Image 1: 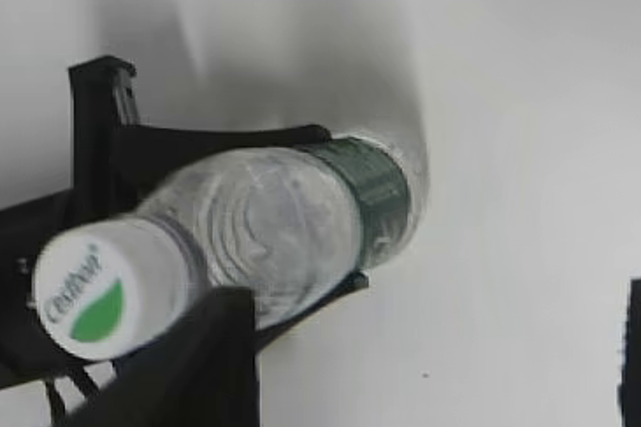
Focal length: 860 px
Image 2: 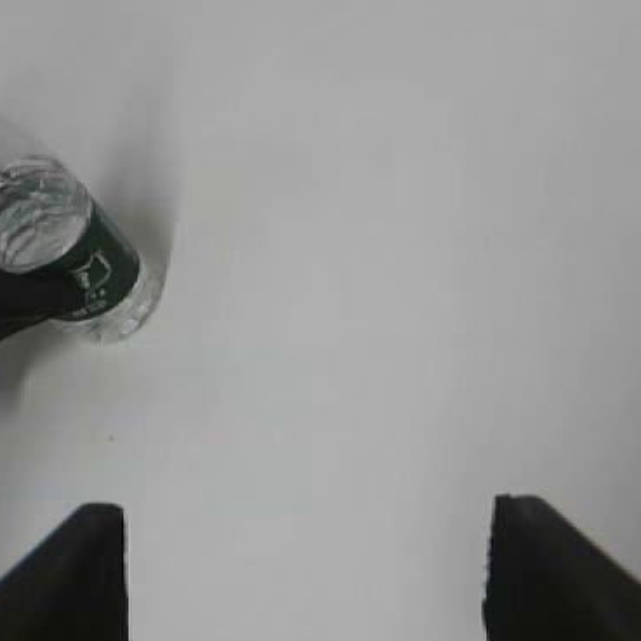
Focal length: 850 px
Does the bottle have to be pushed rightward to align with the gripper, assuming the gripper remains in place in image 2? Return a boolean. True
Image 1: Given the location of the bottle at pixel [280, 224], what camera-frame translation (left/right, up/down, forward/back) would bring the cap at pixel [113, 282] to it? Right by 2.7 cm / up by 0.9 cm / forward by 5.9 cm.
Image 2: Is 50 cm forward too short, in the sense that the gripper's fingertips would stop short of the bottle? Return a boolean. False
